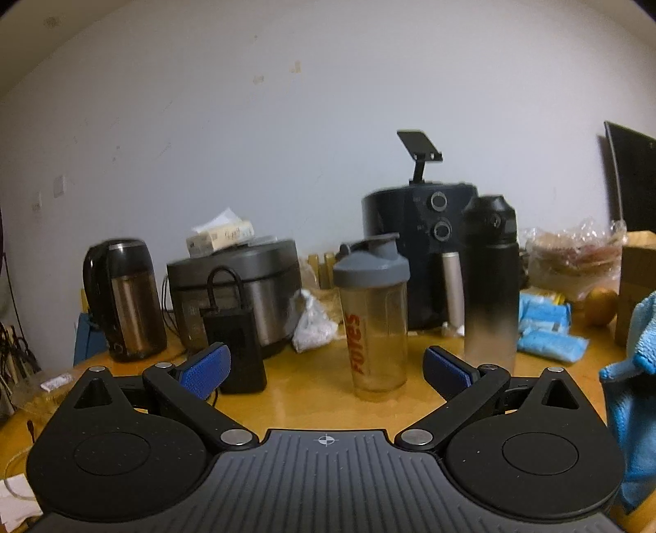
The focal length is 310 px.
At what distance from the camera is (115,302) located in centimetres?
53.5

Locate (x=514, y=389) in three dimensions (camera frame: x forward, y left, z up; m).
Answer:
(0.080, -0.060, -0.036)

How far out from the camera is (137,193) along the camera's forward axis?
39.07 inches

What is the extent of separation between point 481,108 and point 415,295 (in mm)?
860

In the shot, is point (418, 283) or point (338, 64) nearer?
point (418, 283)

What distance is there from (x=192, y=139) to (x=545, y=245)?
114.3 cm

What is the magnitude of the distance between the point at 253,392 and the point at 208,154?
34.42 inches

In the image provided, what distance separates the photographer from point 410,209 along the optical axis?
22.07 inches

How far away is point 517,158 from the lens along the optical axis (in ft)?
3.117

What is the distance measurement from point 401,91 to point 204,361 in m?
1.116

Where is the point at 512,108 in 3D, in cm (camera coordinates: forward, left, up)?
(91.6, -73.8, 66.6)

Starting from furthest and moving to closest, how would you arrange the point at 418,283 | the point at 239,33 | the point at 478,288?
the point at 239,33 → the point at 418,283 → the point at 478,288

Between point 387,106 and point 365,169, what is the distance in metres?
0.252

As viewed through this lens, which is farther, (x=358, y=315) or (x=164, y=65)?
(x=164, y=65)

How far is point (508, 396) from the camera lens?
0.081 metres

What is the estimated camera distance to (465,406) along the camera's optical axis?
0.075 meters

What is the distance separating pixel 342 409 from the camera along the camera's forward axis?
368 millimetres

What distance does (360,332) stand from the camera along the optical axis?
0.366 m

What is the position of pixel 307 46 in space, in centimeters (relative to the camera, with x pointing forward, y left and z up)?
(90.3, 7.1, 85.6)

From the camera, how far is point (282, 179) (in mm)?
985

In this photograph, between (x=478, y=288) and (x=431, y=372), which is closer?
(x=431, y=372)

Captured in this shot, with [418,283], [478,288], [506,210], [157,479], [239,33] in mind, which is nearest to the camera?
[157,479]

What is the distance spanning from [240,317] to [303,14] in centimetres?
118.4
